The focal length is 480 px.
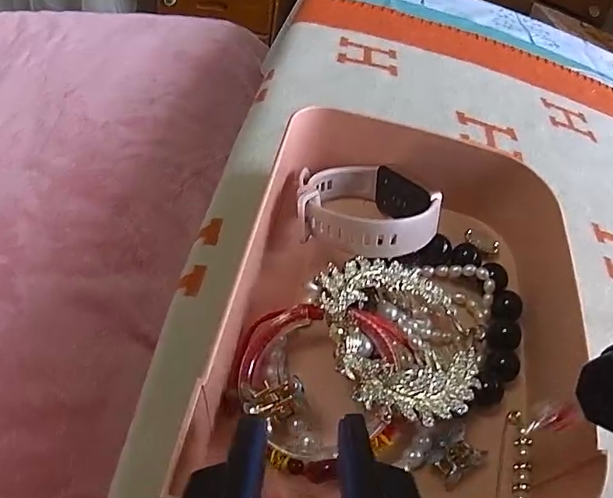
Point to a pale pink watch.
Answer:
(361, 205)

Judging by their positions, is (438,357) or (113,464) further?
(113,464)

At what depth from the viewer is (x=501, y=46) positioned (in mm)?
417

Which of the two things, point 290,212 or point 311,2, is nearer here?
point 290,212

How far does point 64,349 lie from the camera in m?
0.309

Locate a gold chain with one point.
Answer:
(513,477)

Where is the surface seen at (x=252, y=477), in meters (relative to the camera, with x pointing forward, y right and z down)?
(0.088, -0.011, 0.046)

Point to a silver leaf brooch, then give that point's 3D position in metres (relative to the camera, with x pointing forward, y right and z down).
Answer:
(393, 338), at (0.181, 0.034, 0.034)

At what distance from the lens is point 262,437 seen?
0.345ft

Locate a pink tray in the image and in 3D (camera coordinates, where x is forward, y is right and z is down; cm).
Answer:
[554,228], at (19.5, 11.2, -1.1)

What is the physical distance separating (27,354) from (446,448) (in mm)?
293

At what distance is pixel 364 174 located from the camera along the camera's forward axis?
9.19 inches

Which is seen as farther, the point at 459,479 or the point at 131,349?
the point at 131,349

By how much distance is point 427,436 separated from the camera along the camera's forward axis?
0.163m

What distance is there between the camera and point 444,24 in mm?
424

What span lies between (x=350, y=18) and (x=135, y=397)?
1.178ft

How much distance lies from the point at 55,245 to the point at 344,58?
0.908ft

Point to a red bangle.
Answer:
[269, 338]

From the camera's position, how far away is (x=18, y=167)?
41.3 cm

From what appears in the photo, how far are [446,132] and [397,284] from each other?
15.6cm

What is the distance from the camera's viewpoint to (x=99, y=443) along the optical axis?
0.275 m

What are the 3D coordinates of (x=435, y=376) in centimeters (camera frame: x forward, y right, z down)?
(15.4, 4.4, 4.2)
